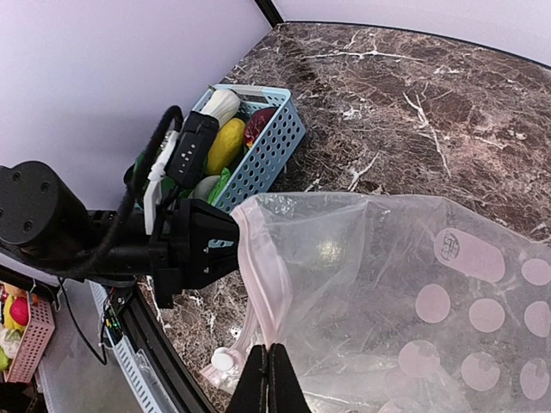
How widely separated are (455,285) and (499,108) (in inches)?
10.43

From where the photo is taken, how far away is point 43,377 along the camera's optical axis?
21.62 inches

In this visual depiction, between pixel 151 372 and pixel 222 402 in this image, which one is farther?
pixel 151 372

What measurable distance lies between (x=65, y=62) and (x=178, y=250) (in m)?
0.58

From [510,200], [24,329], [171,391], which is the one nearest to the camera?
[510,200]

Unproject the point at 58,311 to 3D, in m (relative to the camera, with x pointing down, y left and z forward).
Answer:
(0.284, 0.568, 0.626)

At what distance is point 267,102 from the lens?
46.9 cm

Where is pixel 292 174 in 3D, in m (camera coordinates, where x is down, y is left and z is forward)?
(-0.050, -0.037, 0.444)

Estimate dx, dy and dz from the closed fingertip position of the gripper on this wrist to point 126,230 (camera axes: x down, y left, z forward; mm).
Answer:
(-34, 110, 120)

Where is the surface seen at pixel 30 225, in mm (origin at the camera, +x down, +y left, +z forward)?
(11, 140, 136)

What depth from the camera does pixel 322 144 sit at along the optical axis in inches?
17.31

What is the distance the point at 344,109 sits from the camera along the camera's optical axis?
0.45 m

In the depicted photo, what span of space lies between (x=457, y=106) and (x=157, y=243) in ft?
1.38

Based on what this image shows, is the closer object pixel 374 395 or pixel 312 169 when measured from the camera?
pixel 374 395

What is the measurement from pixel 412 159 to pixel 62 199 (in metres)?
0.38

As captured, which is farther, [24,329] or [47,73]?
[24,329]

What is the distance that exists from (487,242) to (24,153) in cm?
83.5

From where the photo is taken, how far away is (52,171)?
0.15 m

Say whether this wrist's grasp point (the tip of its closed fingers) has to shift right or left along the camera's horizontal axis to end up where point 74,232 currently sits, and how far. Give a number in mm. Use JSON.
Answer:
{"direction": "left", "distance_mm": 130}

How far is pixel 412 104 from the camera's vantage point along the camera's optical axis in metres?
0.39

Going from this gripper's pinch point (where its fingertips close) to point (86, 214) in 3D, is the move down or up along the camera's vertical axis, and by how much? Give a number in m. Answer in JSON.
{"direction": "up", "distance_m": 0.046}

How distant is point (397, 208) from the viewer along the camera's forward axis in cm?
32.1

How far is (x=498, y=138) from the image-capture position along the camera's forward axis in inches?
11.78

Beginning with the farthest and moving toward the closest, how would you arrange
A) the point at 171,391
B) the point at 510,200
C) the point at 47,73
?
1. the point at 47,73
2. the point at 171,391
3. the point at 510,200

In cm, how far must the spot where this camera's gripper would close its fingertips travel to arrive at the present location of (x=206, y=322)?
33.7

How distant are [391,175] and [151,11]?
62.7 centimetres

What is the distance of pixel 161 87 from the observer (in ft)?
2.15
